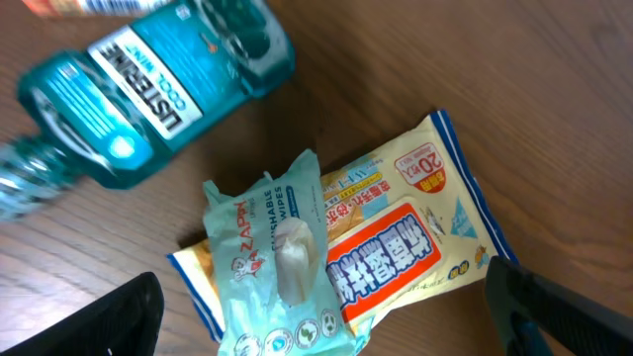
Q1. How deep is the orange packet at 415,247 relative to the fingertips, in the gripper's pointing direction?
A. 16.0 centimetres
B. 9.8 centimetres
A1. B

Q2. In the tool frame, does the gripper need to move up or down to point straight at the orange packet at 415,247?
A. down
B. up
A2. A

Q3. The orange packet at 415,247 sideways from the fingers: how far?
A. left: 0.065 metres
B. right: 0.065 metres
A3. B

